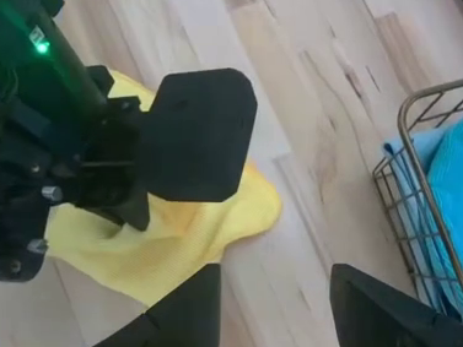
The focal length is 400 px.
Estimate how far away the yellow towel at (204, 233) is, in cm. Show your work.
Real size ≈ 17.2 cm
Opposite edges: (71, 263), (278, 217)
Size in the image = √((278 - 71)² + (263 - 217)²) = 212 px
Depth = focal length · real size / size in the image = 400 · 17.2 / 212 = 32.5 cm
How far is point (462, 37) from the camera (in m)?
0.385
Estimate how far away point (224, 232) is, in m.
0.320
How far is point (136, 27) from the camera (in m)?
0.363
